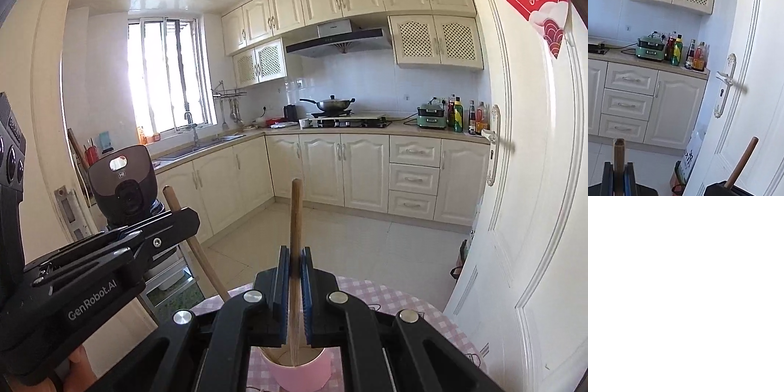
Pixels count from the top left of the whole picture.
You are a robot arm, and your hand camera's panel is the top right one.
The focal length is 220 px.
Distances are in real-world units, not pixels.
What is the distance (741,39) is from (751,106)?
0.243m

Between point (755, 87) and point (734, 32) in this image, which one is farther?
point (734, 32)

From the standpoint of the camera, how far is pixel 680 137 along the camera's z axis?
196.4 cm

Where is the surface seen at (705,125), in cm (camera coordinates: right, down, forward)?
(12.4, 16.4, 139.4)

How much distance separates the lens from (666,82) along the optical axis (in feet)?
5.850

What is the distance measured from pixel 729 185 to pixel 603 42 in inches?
84.17

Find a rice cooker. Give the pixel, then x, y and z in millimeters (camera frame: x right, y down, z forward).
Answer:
(650, 49), at (-281, -404, 1814)

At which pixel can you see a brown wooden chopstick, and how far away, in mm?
(618, 150), 99 mm

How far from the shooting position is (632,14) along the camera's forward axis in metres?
2.064

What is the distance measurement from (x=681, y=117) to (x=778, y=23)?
54.45 inches

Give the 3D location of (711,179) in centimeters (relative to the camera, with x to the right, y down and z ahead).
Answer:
(11.3, 30.8, 83.4)

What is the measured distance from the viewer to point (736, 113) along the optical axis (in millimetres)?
787

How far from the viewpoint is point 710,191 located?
148 mm

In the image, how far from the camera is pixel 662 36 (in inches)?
85.74

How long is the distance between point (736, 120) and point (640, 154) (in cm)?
127.6

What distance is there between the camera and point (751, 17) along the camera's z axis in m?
0.733

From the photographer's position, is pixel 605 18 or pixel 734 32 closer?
pixel 734 32

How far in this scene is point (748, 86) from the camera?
0.743m

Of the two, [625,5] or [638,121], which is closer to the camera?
[638,121]
